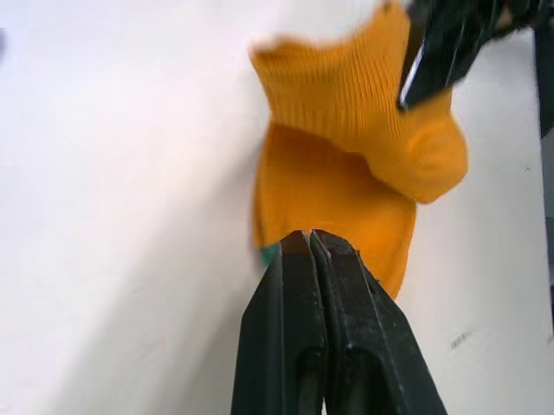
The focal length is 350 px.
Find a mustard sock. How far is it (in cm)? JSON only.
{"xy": [409, 163], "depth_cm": 13.2}
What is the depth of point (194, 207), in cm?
17.1
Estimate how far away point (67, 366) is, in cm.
12.9
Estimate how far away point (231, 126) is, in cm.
20.3
